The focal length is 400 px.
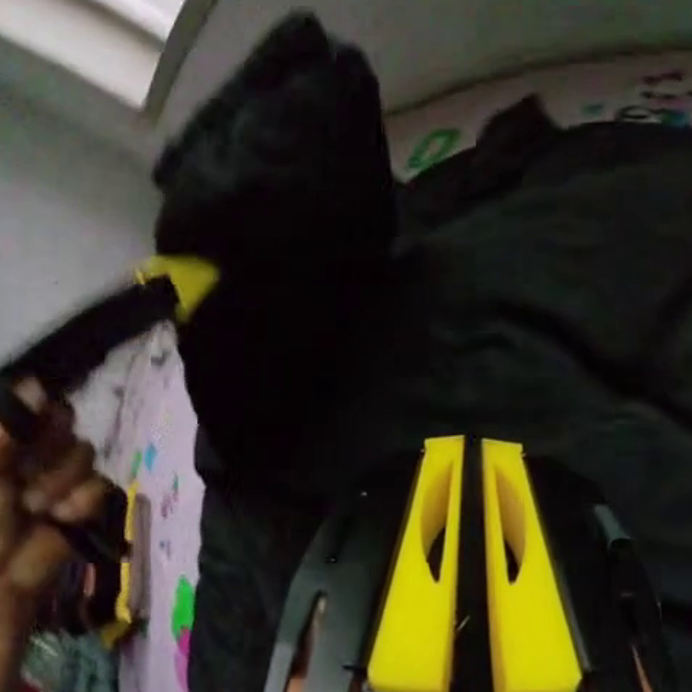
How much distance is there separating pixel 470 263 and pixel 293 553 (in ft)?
0.921

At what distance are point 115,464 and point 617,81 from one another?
1679 millimetres

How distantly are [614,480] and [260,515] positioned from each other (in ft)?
1.111

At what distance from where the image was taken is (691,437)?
13.8 centimetres

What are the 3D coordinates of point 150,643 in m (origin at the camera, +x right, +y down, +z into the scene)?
(-0.459, 0.562, 0.678)

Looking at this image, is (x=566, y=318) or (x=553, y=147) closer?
(x=566, y=318)

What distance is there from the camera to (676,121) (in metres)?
0.269

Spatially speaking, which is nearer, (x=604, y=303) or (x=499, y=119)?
(x=604, y=303)

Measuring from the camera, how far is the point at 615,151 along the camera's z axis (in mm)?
232

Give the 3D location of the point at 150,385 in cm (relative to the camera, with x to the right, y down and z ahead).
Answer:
(-61.5, 9.4, 124.3)

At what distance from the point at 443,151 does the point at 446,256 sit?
32.1 centimetres

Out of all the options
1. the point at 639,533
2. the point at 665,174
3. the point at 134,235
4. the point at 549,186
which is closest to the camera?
the point at 639,533

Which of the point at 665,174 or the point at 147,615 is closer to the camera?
the point at 665,174

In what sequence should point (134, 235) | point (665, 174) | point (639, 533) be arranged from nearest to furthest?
point (639, 533), point (665, 174), point (134, 235)

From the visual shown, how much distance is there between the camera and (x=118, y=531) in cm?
77.8

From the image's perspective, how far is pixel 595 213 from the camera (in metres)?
0.205

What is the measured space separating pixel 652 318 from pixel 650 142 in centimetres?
14.3

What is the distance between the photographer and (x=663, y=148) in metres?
0.195

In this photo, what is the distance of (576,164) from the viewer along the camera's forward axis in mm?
257

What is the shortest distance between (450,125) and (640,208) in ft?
1.405

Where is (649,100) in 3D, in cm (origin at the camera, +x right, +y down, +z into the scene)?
(27.2, -27.1, 30.3)

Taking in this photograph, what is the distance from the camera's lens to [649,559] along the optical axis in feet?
0.425

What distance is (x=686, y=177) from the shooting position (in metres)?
0.166
